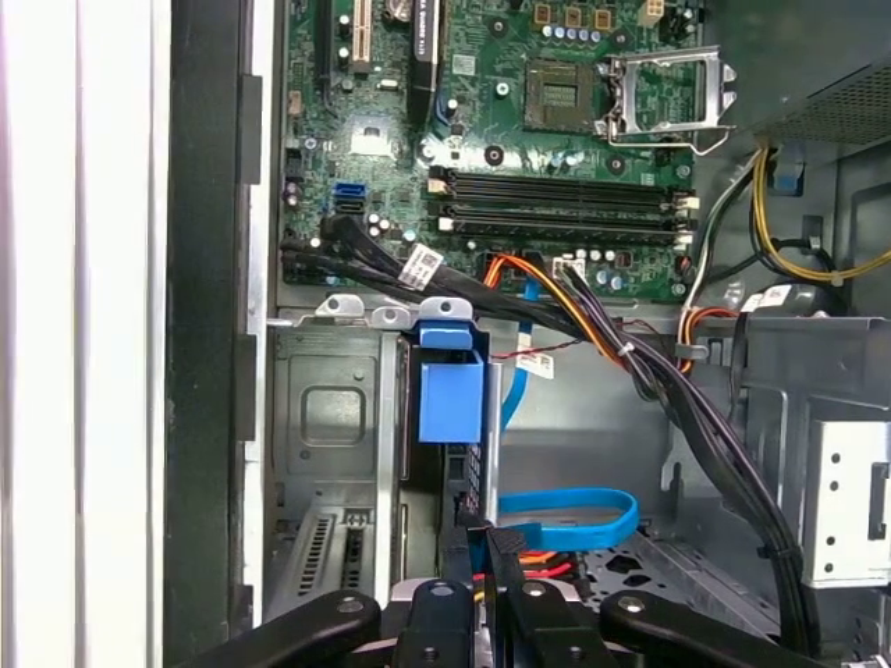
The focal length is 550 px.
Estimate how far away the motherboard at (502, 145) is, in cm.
32.9
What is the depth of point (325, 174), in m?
0.31
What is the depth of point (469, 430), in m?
0.18
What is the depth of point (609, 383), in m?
0.36
